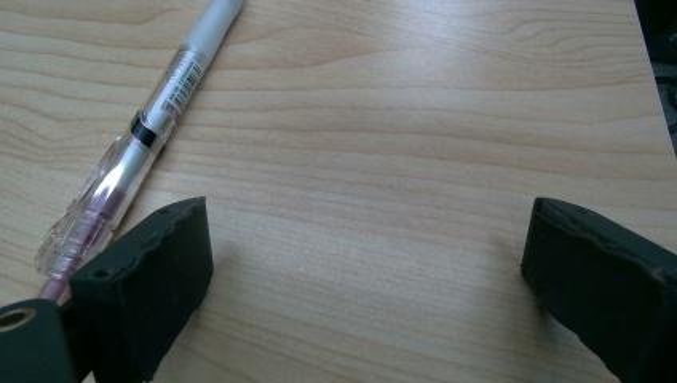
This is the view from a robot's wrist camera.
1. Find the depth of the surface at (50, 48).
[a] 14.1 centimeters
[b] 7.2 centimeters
a
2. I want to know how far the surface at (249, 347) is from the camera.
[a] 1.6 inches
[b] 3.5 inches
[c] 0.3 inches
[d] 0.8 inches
b
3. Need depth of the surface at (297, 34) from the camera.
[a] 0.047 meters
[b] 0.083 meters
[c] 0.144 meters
c
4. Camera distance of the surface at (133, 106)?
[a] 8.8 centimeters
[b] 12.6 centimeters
b
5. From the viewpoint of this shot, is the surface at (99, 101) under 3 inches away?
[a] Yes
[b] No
b
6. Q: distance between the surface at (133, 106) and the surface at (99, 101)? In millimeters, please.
13 millimeters
